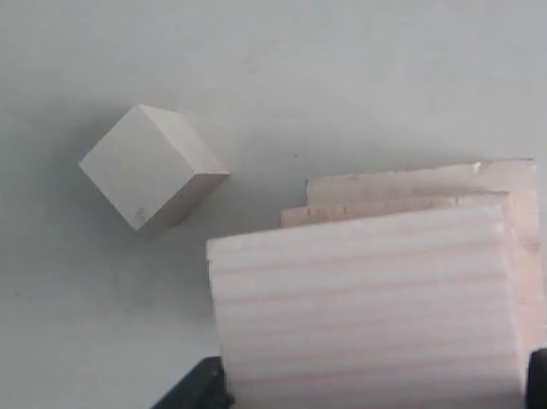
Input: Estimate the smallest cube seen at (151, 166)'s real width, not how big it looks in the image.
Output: roughly 50 millimetres
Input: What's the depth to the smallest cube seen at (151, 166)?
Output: It's roughly 284 millimetres from the lens.
